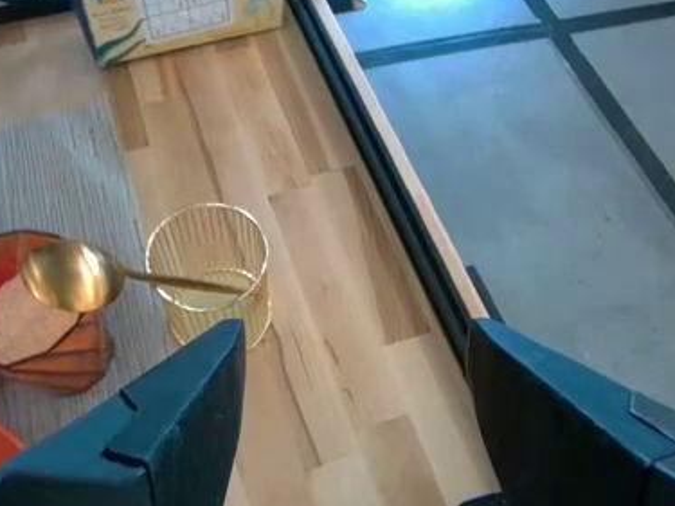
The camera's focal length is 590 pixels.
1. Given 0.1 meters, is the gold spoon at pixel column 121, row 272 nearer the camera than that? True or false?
false
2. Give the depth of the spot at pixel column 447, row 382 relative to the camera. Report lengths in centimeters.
about 46.1 centimeters
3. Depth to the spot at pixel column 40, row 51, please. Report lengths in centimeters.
about 58.4 centimeters
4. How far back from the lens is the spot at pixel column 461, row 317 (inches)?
about 18.9 inches
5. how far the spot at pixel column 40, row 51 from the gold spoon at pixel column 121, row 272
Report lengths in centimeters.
about 37.8 centimeters
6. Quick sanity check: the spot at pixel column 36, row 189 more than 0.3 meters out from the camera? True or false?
true
